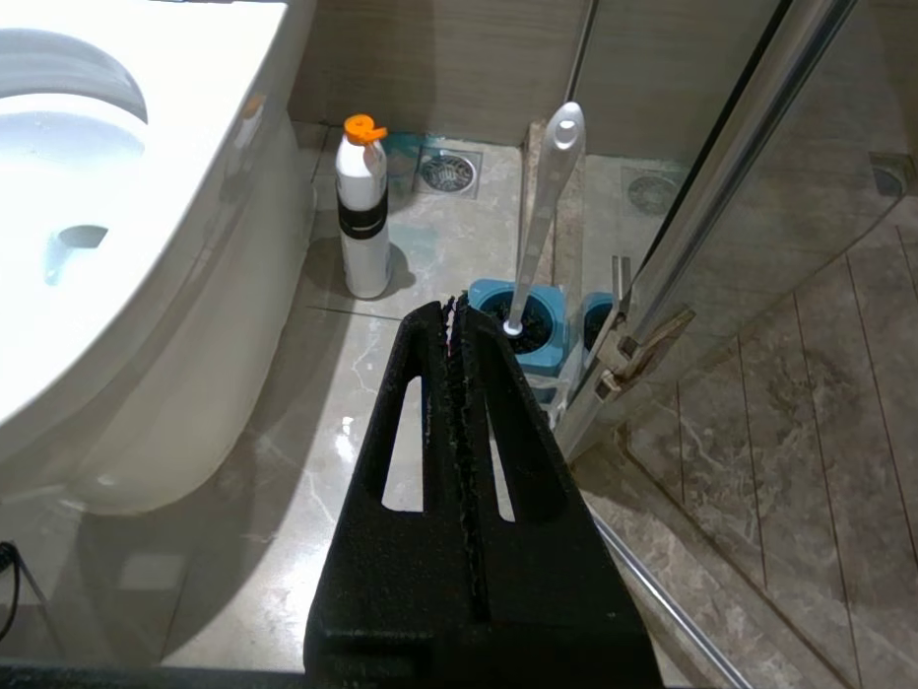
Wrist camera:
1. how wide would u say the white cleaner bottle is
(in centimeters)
5.6 cm.
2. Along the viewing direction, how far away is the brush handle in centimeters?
40.5 cm.
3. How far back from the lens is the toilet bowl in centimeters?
62.2 cm.
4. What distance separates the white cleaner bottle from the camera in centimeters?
66.6 cm.
